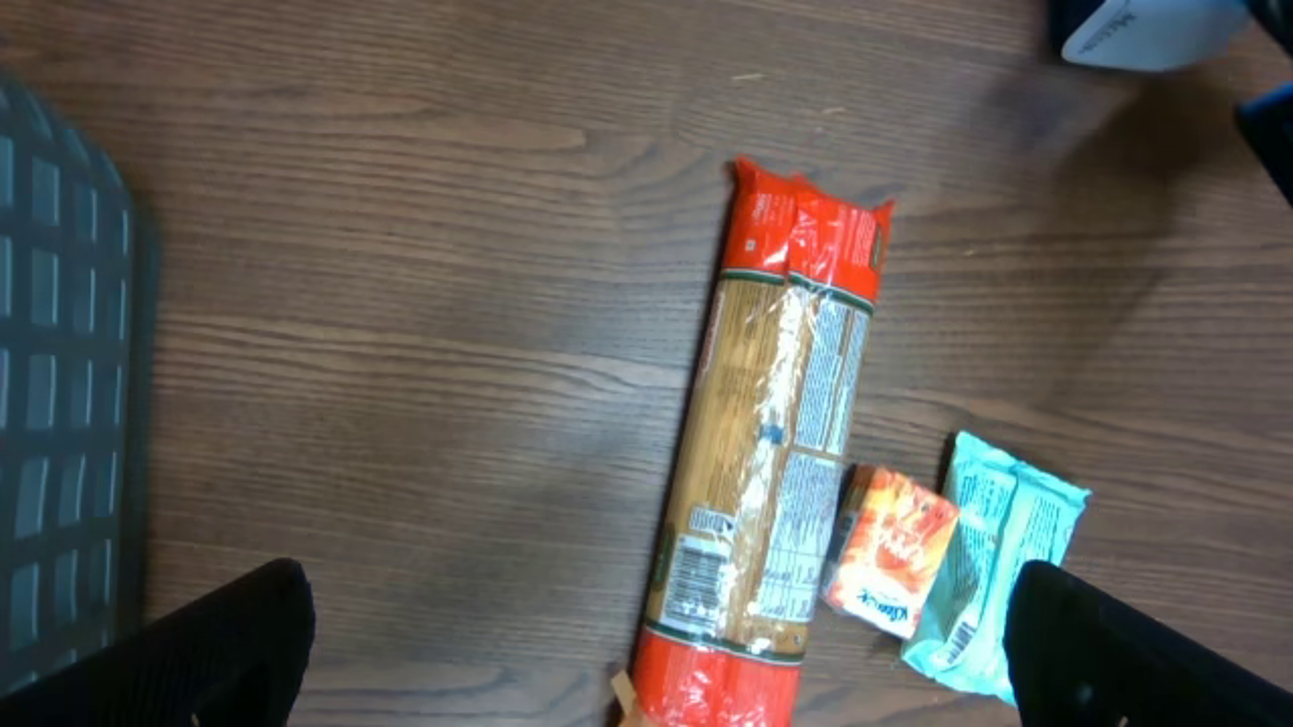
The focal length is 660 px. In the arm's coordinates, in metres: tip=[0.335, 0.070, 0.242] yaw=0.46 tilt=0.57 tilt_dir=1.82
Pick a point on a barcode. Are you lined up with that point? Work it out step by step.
Barcode: pixel (693, 594)
Spot straight below the gripper: (582, 478)
Error right in the image ≈ 0.054 m
Error up in the image ≈ -0.053 m
Image right, in the arm's axes = (cos(yaw), sin(yaw)) = (cos(0.46), sin(0.46)) = (0.896, 0.444)
Image up, in the arm's axes = (-sin(yaw), cos(yaw)) = (-0.444, 0.896)
Move = error right * image right + error up * image up = 0.054 * (0.896, 0.444) + (-0.053) * (-0.444, 0.896) = (0.072, -0.024) m
New position = tip + move = (0.335, 0.070) + (0.072, -0.024) = (0.407, 0.046) m
Distance to move = sqrt(0.072^2 + (-0.024)^2) = 0.076 m
Lined up (within 0.02 m)? 0.076 >= 0.02, so no
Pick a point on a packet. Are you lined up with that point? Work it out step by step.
Packet: pixel (1021, 505)
Spot straight below the gripper: (582, 478)
Error right in the image ≈ 0.233 m
Error up in the image ≈ -0.013 m
Image right, in the arm's axes = (cos(yaw), sin(yaw)) = (cos(0.46), sin(0.46)) = (0.896, 0.444)
Image up, in the arm's axes = (-sin(yaw), cos(yaw)) = (-0.444, 0.896)
Move = error right * image right + error up * image up = 0.233 * (0.896, 0.444) + (-0.013) * (-0.444, 0.896) = (0.215, 0.092) m
New position = tip + move = (0.335, 0.070) + (0.215, 0.092) = (0.550, 0.162) m
Distance to move = sqrt(0.215^2 + 0.092^2) = 0.234 m
Lined up (within 0.02 m)? 0.234 >= 0.02, so no
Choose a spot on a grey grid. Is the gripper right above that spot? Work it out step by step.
Grey grid: pixel (65, 200)
Spot straight below the gripper: (582, 478)
Error right in the image ≈ -0.204 m
Error up in the image ≈ 0.110 m
Image right, in the arm's axes = (cos(yaw), sin(yaw)) = (cos(0.46), sin(0.46)) = (0.896, 0.444)
Image up, in the arm's axes = (-sin(yaw), cos(yaw)) = (-0.444, 0.896)
Move = error right * image right + error up * image up = -0.204 * (0.896, 0.444) + 0.110 * (-0.444, 0.896) = (-0.232, 0.008) m
New position = tip + move = (0.335, 0.070) + (-0.232, 0.008) = (0.103, 0.078) m
Distance to move = sqrt((-0.232)^2 + 0.008^2) = 0.232 m
Lined up (within 0.02 m)? 0.232 >= 0.02, so no
